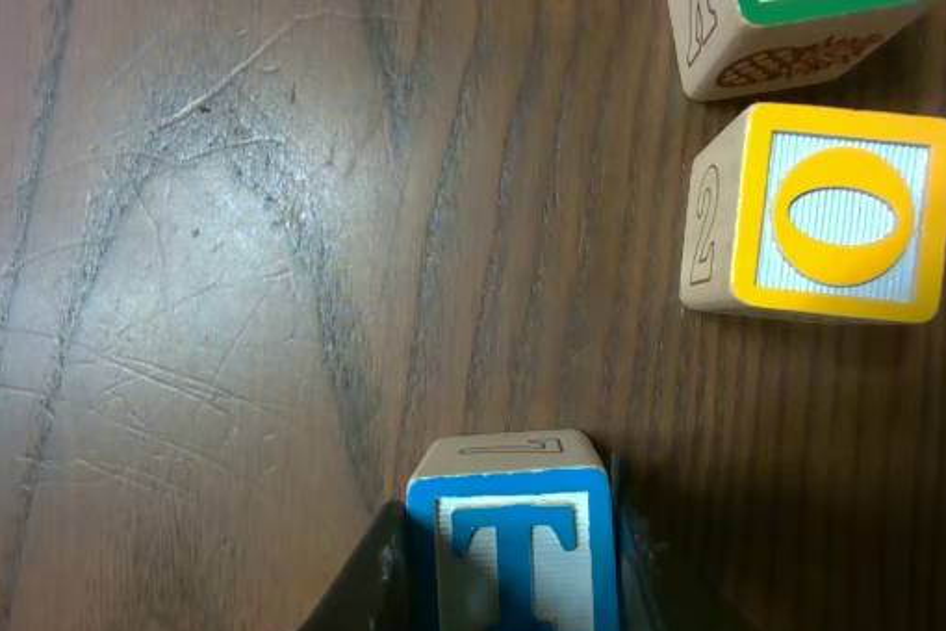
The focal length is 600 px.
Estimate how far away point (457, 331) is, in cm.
11.8
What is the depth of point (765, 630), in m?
0.115
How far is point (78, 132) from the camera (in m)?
0.122
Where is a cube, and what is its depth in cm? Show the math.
Location: (820, 182)
Opposite edges: (809, 315), (827, 108)
Size in pixels = √((827 - 809)² + (315 - 108)²) = 208 px
Actual size ≈ 3.0 cm
Distance from the camera = focal length × actual size / size in pixels = 600 × 3.0 / 208 = 8.7 cm
